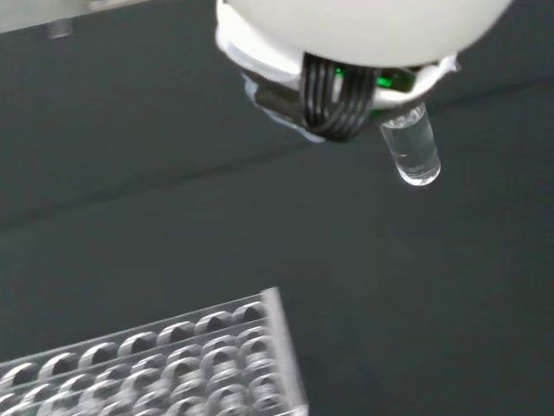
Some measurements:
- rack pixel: (155, 368)
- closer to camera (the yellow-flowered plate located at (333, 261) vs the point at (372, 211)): Can't see any yellow-flowered plate
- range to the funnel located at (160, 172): Funnel not found
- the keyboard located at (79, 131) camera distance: Not visible
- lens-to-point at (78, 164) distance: 53.4 cm
